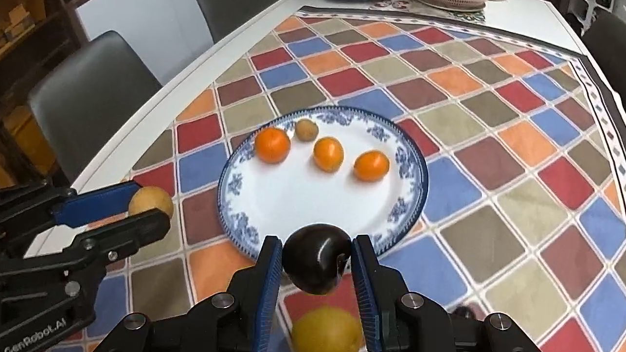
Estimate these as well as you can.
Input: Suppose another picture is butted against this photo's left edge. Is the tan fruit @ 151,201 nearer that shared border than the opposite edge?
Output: yes
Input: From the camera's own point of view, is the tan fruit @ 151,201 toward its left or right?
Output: left
